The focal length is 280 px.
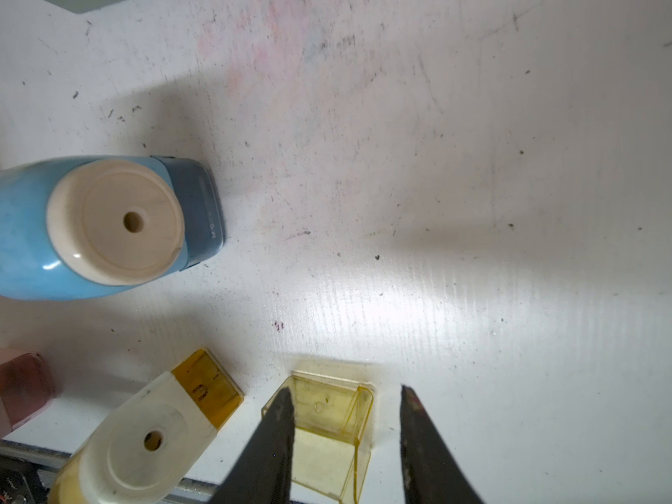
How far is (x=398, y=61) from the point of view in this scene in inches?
5.04

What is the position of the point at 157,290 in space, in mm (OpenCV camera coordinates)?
(-124, 25, 200)

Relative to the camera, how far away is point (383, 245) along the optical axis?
0.149 meters

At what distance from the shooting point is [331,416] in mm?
169

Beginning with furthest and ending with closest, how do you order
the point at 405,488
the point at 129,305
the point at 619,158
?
the point at 129,305 → the point at 619,158 → the point at 405,488

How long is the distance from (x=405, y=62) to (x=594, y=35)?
0.073 m

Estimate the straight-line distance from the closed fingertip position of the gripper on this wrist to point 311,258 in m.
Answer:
0.082

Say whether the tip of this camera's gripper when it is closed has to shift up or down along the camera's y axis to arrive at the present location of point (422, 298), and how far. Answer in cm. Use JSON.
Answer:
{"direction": "up", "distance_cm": 2.6}

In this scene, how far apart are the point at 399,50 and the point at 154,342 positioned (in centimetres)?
23.7

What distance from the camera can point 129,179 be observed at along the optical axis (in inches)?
4.65

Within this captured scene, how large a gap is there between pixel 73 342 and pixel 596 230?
36.2 centimetres

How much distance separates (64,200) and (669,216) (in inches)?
9.21

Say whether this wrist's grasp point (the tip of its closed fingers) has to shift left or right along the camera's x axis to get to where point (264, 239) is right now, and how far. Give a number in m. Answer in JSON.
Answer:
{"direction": "left", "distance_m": 0.045}

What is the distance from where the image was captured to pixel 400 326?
15.6 cm

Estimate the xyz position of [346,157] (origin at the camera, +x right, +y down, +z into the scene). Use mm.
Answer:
(6, -45, 144)

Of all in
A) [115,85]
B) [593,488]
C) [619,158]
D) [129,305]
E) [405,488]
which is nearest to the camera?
[405,488]

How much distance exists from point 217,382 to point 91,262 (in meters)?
0.117

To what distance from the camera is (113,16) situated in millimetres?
162

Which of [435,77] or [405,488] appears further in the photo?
[435,77]

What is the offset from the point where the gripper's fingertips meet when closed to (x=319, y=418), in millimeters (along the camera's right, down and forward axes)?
(-13, 43, 75)

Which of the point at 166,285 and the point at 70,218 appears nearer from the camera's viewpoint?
the point at 70,218

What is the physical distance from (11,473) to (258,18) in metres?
0.490

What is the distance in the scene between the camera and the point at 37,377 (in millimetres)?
267

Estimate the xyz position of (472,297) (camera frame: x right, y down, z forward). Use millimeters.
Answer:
(69, 21, 142)

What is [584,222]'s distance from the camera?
0.122 metres

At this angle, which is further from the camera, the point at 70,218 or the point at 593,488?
the point at 593,488

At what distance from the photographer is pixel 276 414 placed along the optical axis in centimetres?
8.2
